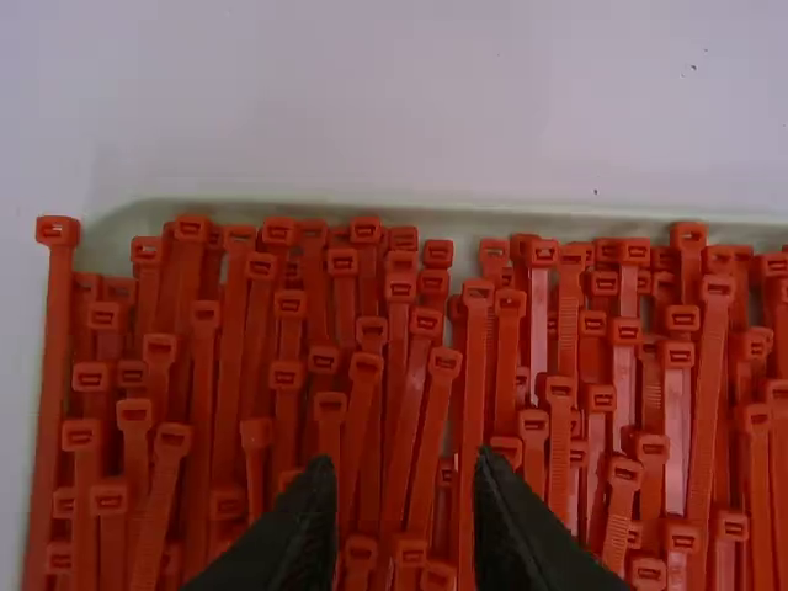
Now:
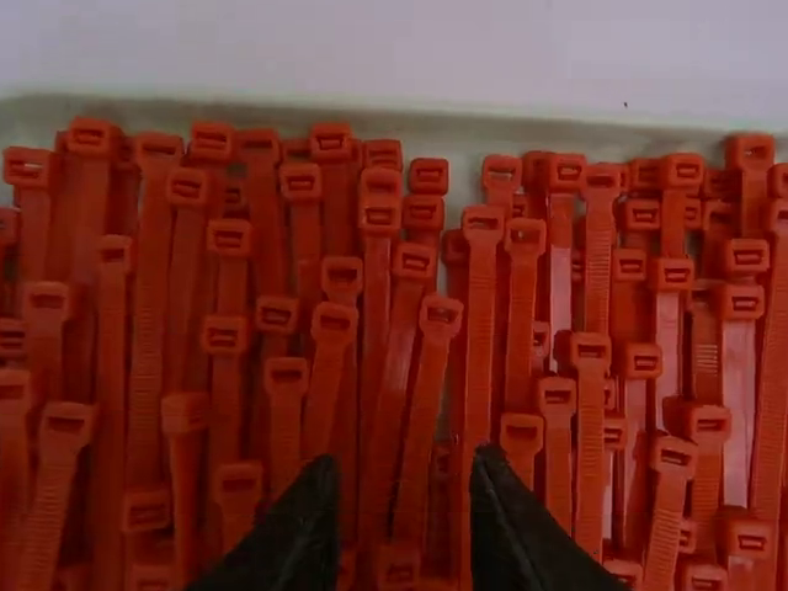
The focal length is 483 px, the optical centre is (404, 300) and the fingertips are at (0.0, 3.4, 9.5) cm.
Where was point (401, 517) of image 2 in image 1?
[413, 514]
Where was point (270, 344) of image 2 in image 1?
[318, 382]
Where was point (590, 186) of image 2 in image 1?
[562, 263]
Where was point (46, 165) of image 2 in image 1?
[159, 249]
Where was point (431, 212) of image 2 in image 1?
[439, 283]
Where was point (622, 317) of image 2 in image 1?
[586, 363]
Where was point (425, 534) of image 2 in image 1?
[432, 528]
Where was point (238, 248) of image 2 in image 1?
[296, 311]
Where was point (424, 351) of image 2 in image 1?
[432, 390]
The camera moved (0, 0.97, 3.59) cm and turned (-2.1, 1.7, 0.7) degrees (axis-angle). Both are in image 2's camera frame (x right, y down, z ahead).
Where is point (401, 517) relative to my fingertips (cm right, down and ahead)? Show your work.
Same point in image 1: (413, 514)
Lens distortion: small, but there's too little parallax to triangulate reliably
Depth by eye ~ 10.2 cm
Right of the camera = (x - centre x) * depth / focal length = (401 - 404) * 10.2 / 483 = -0.1 cm
Down from the camera = (y - centre y) * depth / focal length = (517 - 300) * 10.2 / 483 = 4.6 cm
Offset = (right, down, depth) - fingertips = (-0.1, 4.6, 10.2) - (0.0, 3.4, 9.5) = (-0.1, 1.2, 0.7) cm
Would closing now pinch that exact spot? maybe
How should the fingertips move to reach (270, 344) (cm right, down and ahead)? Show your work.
Same point in image 1: (318, 382)
Lens distortion: small
Corrected for the turn = (318, 382) rotated by (2.1, -1.7, -0.7) degrees = (305, 365)
Disparity in x = 305 - 270 = 35 px
Pixels from centre = 305 - 404 = -99 px
Depth = (focal length * move right - pixels from centre * move ahead) / disparity = (483 * 0 - (-99) * 3.59) / 35 = (0 - (-355.41)) / 35 = 355.41 / 35 = 10.2 cm
Right of the camera = (x - centre x) * depth / focal length = (270 - 404) * 10.2 / 483 = -2.8 cm
Down from the camera = (y - centre y) * depth / focal length = (344 - 300) * 10.2 / 483 = 0.9 cm
Offset = (right, down, depth) - fingertips = (-2.8, 0.9, 10.2) - (0.0, 3.4, 9.5) = (-2.8, -2.5, 0.7) cm
Would closing now pinch that exact spot? no
